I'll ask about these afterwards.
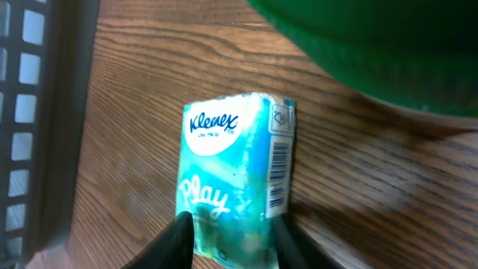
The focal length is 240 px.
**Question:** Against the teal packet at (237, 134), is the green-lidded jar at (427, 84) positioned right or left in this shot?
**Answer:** right

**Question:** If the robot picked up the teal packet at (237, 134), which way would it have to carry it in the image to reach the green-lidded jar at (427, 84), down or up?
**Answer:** up

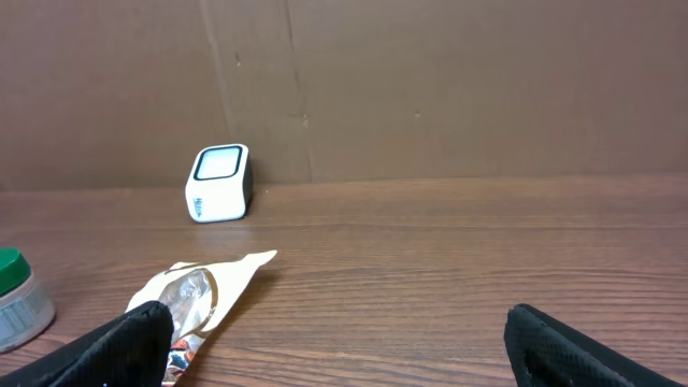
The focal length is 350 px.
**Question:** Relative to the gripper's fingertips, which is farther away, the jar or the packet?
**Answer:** the jar

